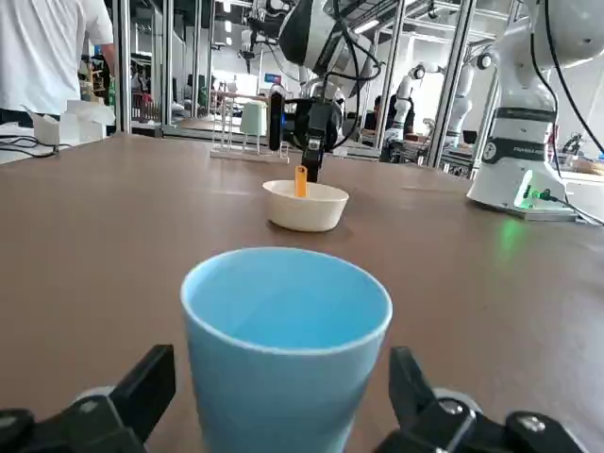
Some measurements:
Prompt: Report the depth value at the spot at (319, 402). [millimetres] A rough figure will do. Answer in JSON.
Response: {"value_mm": 115}

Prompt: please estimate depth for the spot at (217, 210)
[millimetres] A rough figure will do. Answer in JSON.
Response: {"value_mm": 526}

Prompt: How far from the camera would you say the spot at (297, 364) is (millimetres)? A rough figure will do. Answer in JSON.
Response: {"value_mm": 105}

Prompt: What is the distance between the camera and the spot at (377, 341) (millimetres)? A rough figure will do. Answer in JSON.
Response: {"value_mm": 120}

